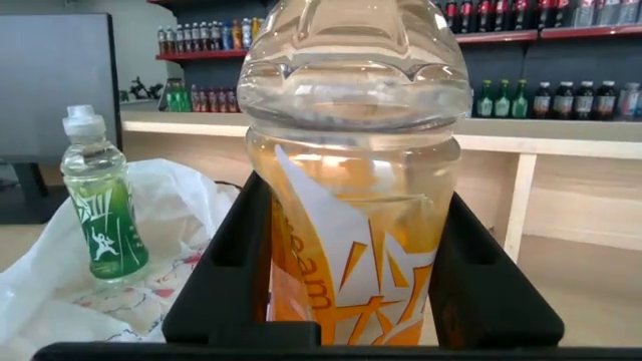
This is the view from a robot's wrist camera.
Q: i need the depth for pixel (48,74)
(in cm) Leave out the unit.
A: 65.1
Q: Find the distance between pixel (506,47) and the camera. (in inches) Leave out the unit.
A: 67.9
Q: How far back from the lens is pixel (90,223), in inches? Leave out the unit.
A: 16.1
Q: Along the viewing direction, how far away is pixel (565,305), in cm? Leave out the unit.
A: 37.1
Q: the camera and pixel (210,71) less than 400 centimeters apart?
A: yes
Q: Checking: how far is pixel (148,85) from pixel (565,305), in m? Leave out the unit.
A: 2.633
